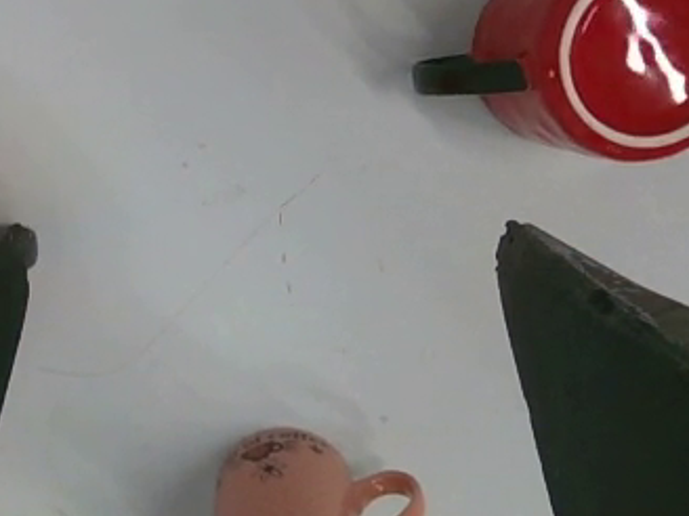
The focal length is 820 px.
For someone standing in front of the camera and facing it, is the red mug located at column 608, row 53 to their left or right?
Left
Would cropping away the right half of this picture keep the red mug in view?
No
